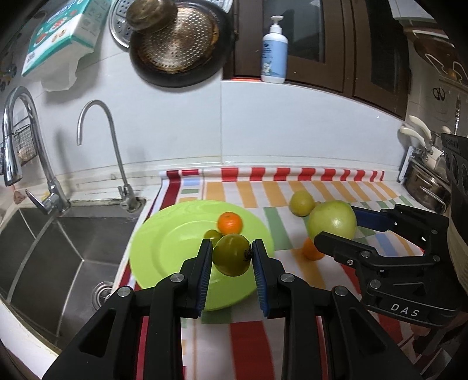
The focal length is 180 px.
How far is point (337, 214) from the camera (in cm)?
13.5
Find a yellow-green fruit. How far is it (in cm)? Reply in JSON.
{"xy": [231, 252], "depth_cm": 10.9}
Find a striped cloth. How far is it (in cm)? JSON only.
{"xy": [231, 343], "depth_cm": 15.5}
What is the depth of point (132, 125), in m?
0.362
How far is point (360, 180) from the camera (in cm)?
47.9
